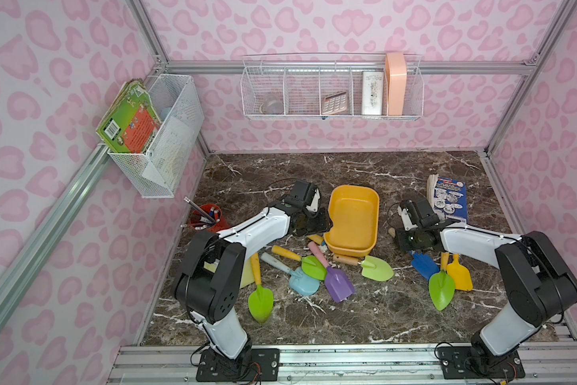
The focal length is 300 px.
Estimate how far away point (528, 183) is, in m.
1.06
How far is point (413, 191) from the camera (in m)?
1.10
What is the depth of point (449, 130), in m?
1.20
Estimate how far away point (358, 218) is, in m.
1.03
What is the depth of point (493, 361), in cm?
63.6
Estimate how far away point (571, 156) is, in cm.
87.2
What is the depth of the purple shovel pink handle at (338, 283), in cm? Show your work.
True size ≈ 9.5 cm
Endpoints: (331, 268), (346, 298)
Apparent size = √((346 − 331)² + (298 − 268)²) = 34 px
Depth = focal length × true size ÷ apparent size = 300 × 9.5 ÷ 34 = 83.8 cm
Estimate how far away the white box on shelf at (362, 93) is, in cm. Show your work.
True size ≈ 13.8 cm
Endpoints: (362, 71), (362, 115)
Apparent size = 115 − 71 = 44 px
Depth = focal length × true size ÷ apparent size = 300 × 13.8 ÷ 44 = 94.1 cm
